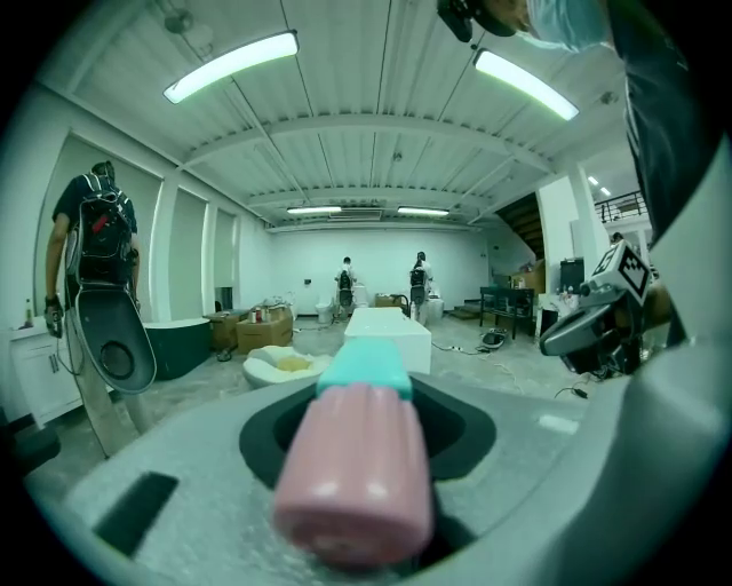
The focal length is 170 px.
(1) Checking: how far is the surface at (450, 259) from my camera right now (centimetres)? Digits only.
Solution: 490
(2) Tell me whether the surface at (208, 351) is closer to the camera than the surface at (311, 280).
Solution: yes
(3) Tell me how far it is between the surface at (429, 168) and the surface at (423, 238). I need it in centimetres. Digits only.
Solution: 245
